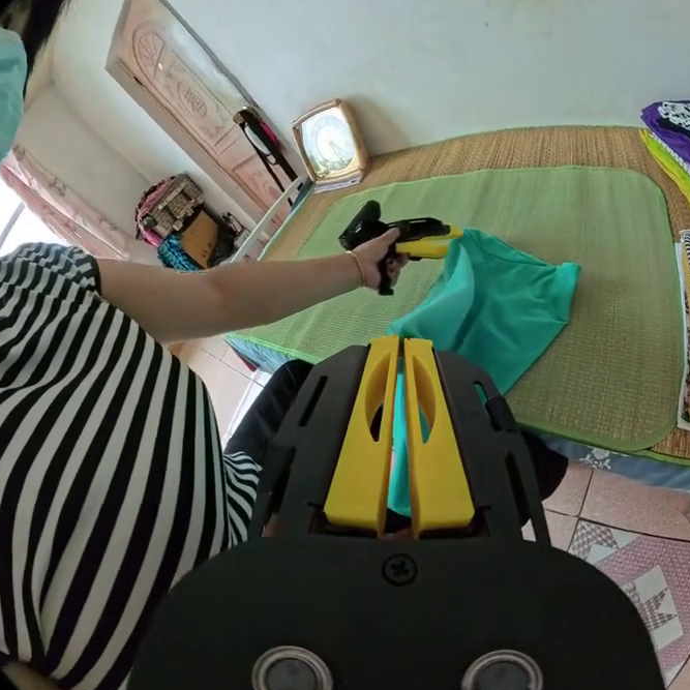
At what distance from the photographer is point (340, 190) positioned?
1.244 meters

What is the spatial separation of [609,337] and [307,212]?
1311 mm

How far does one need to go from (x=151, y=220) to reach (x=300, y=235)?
5.396 ft

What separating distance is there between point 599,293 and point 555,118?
792 millimetres

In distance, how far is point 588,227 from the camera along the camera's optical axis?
0.468 metres

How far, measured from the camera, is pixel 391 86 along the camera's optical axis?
2.833 feet

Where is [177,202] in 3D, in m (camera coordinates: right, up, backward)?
(-1.423, 1.146, -2.051)

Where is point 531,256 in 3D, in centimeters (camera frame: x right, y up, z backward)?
(40.0, 19.8, -52.9)

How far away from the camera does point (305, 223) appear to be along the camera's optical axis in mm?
1263

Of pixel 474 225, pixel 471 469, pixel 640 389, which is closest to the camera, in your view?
pixel 471 469

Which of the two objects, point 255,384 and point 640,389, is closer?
point 640,389

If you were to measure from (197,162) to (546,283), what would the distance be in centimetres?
249.4

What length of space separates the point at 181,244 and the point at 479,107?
2416mm

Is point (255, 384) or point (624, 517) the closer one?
point (624, 517)

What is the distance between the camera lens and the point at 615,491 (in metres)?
0.553

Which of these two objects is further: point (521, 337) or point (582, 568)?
point (521, 337)

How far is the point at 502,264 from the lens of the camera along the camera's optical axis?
1.833 ft

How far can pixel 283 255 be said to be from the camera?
3.982ft

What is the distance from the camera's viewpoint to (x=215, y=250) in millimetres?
2478

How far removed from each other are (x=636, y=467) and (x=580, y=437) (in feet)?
0.398

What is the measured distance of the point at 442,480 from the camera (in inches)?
2.51

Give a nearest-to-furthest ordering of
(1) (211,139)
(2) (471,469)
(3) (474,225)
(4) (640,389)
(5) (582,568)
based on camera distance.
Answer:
(5) (582,568) < (2) (471,469) < (4) (640,389) < (3) (474,225) < (1) (211,139)

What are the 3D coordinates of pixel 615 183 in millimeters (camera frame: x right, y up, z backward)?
(672, 428, -459)
